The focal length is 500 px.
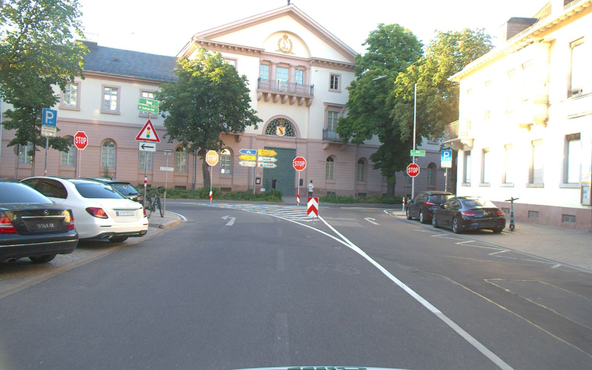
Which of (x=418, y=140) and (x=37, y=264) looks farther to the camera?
(x=418, y=140)

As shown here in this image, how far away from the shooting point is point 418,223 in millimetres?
24063

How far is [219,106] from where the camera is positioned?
127 ft

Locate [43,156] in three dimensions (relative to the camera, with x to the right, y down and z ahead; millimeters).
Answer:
(-20697, -1926, 39966)

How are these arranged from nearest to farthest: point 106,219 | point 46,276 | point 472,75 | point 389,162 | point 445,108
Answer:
1. point 46,276
2. point 106,219
3. point 472,75
4. point 445,108
5. point 389,162

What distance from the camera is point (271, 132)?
186 ft

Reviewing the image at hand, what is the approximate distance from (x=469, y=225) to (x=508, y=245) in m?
3.60

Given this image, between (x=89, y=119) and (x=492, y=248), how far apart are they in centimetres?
3639

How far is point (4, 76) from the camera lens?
24.5 meters

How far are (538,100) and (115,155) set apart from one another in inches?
1322

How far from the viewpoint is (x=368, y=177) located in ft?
174

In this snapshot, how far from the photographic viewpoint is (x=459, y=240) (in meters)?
16.0

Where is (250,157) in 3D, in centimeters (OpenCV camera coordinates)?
(-417, -196, 4155)

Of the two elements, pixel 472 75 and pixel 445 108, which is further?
pixel 445 108

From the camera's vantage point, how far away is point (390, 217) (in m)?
26.4

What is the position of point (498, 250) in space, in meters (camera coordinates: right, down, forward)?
(5.48, 1.81, 13.82)

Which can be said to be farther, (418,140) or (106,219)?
(418,140)

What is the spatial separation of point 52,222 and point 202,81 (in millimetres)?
31207

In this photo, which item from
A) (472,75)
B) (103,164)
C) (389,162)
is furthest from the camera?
(389,162)

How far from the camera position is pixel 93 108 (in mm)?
41566

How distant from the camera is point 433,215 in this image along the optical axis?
23207 millimetres

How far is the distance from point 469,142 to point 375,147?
23711mm

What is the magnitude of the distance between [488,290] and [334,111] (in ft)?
143
